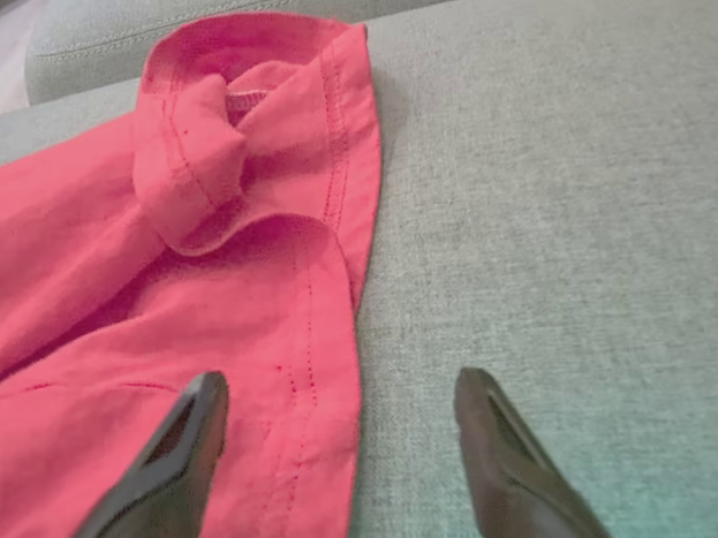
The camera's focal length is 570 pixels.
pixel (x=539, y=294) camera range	0.144 m
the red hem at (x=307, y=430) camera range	0.123 m
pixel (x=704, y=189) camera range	0.157 m
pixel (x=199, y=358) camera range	0.142 m
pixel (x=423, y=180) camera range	0.184 m
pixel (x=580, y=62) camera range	0.213 m
